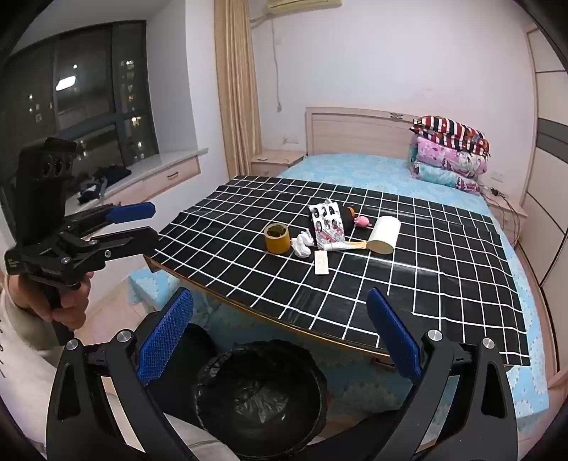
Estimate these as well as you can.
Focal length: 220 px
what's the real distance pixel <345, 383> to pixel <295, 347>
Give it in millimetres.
201
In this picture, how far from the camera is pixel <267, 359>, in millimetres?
372
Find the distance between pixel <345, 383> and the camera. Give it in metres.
0.414
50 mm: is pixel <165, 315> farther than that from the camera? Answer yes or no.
yes
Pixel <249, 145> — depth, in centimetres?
210.2
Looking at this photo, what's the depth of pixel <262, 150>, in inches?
92.9
